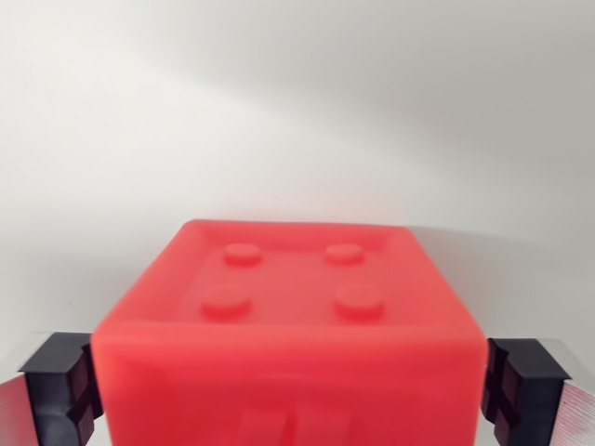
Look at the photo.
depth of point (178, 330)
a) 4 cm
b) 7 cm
b
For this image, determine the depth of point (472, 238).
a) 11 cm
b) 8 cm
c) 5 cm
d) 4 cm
a
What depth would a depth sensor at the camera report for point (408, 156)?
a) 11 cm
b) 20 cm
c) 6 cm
a
